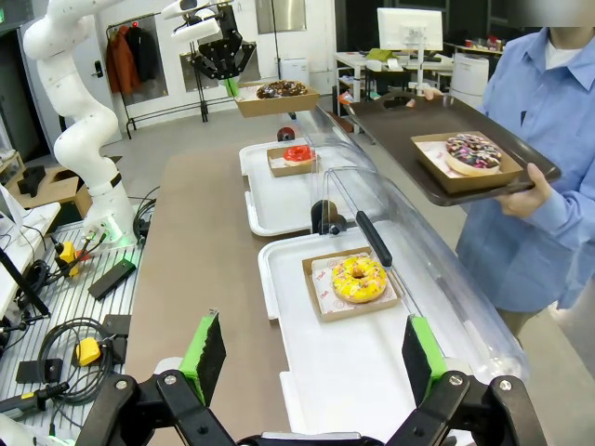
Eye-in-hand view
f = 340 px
Operator: I need the width of the yellow donut.
Robot: 9.0 cm
Operator: Out of the yellow donut and the monitor seen at (402,27), which one is the farther away?
Robot: the monitor
